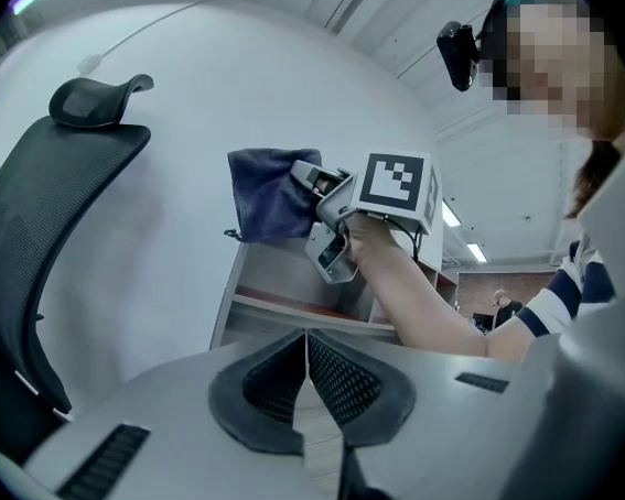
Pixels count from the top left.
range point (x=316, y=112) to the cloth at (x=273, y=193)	51.5 cm
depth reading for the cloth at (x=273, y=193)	22.8 cm
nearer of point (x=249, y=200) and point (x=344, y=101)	point (x=249, y=200)
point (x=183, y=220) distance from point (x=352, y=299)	46.7 cm
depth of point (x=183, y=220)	32.2 cm
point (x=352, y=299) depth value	43.7 cm
